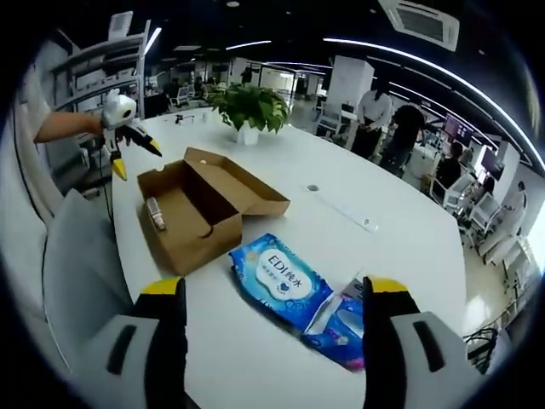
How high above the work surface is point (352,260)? It's 0.0 cm up.
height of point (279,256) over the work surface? It's 3.9 cm up.
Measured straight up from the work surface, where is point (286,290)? It's 3.5 cm up.
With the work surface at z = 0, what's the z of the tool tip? I'd estimate 19.4 cm.
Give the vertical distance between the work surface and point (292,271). It's 3.7 cm up.
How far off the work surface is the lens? It's 31.3 cm up.
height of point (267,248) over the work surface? Its height is 4.1 cm.
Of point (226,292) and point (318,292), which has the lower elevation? Point (226,292) is lower.
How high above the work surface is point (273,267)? It's 3.8 cm up.
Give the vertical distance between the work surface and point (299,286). It's 3.4 cm up.
